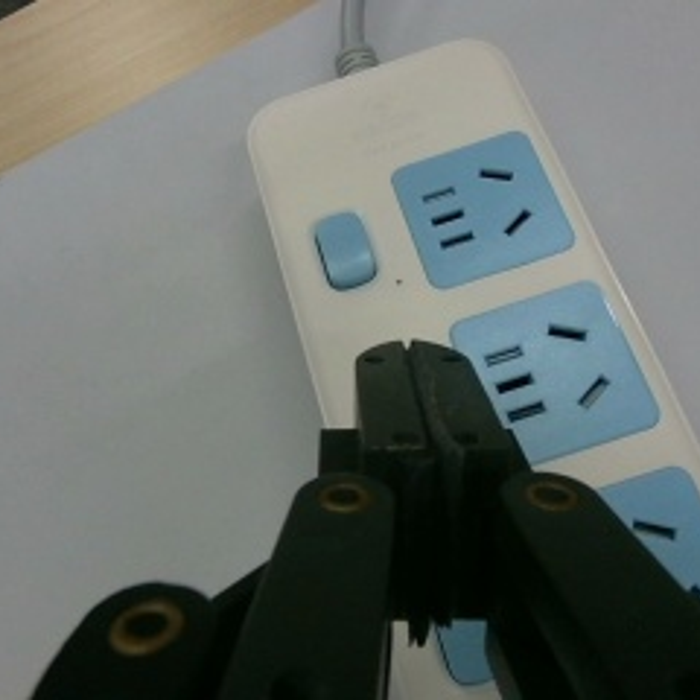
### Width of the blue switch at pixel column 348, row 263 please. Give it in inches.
roughly 0.4 in

